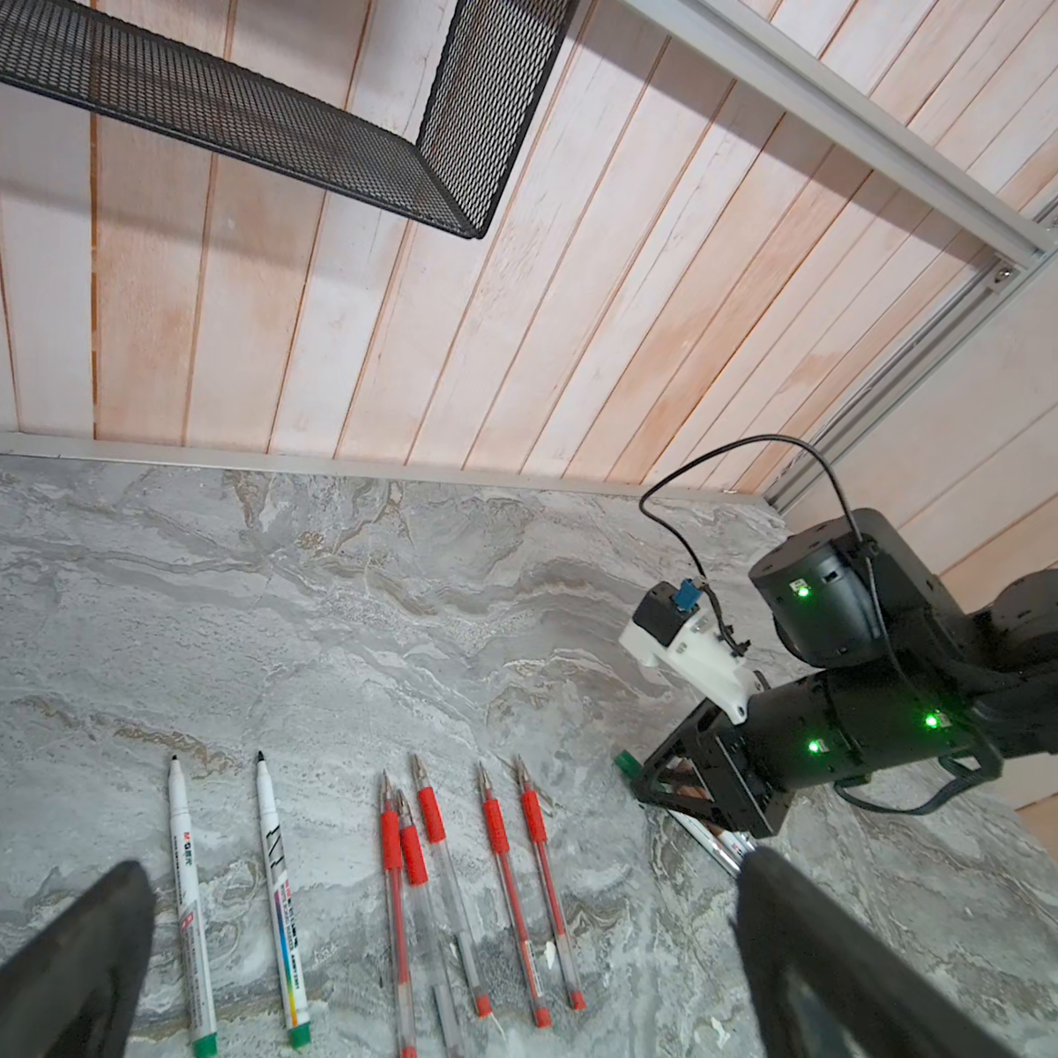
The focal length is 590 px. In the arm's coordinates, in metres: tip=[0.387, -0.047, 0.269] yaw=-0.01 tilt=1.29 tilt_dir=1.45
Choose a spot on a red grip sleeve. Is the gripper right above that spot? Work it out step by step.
Red grip sleeve: pixel (428, 795)
Spot straight below the gripper: below the image
Gap right in the image: about 0.087 m
Gap up in the image: about 0.135 m
Image right, in the arm's axes = (cos(yaw), sin(yaw)) = (cos(-0.01), sin(-0.01)) = (1.000, -0.010)
Image up, in the arm's axes = (-sin(yaw), cos(yaw)) = (0.010, 1.000)
Move = gap right * image right + gap up * image up = 0.087 * (1.000, -0.010) + 0.135 * (0.010, 1.000) = (0.088, 0.134) m
Goal = tip + move = (0.387, -0.047) + (0.088, 0.134) = (0.475, 0.087) m
Length of the move = sqrt(0.088^2 + 0.134^2) = 0.160 m
Lined up (within 0.02 m)? 0.160 >= 0.02, so no
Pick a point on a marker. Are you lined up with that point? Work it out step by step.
Marker: pixel (293, 986)
Spot straight below the gripper: below the image
Gap right in the image: about 0.019 m
Gap up in the image: about 0.036 m
Image right, in the arm's axes = (cos(yaw), sin(yaw)) = (cos(-0.01), sin(-0.01)) = (1.000, -0.010)
Image up, in the arm's axes = (-sin(yaw), cos(yaw)) = (0.010, 1.000)
Move = gap right * image right + gap up * image up = 0.019 * (1.000, -0.010) + 0.036 * (0.010, 1.000) = (0.019, 0.036) m
Goal = tip + move = (0.387, -0.047) + (0.019, 0.036) = (0.406, -0.011) m
Length of the move = sqrt(0.019^2 + 0.036^2) = 0.041 m
Lined up (within 0.02 m)? 0.041 >= 0.02, so no
